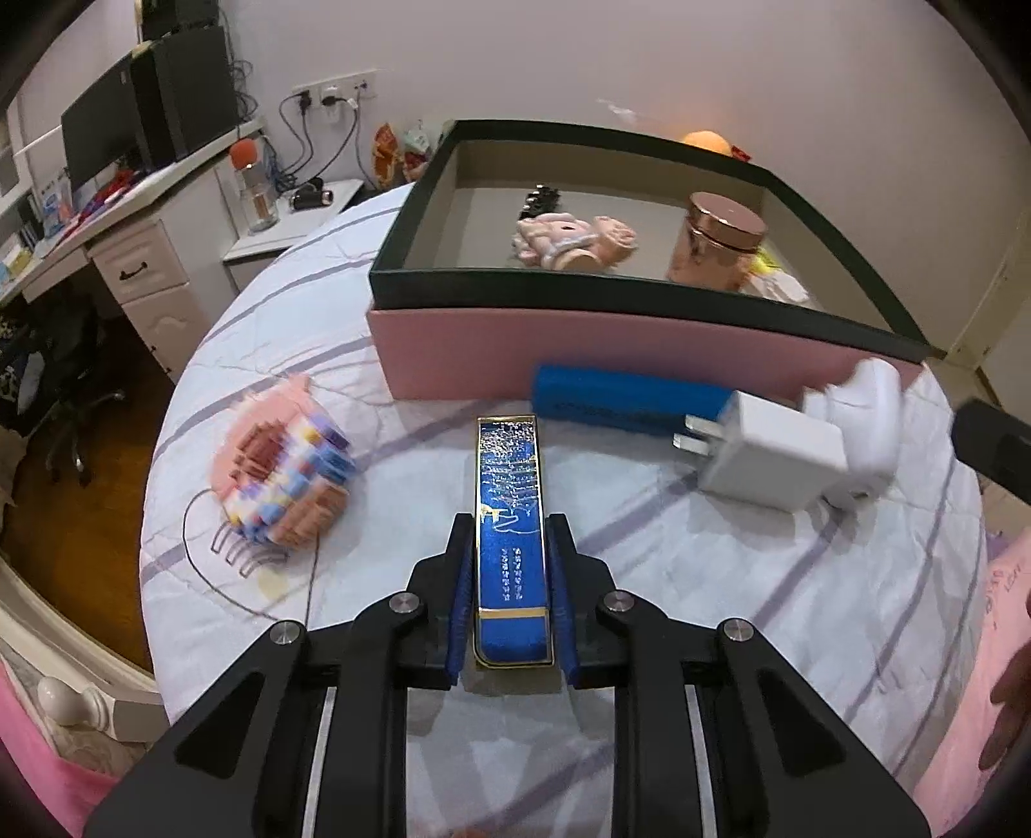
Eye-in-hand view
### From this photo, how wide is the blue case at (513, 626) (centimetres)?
My estimate is 1.9 centimetres.

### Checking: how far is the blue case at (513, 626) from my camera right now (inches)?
Estimated at 3.7 inches.

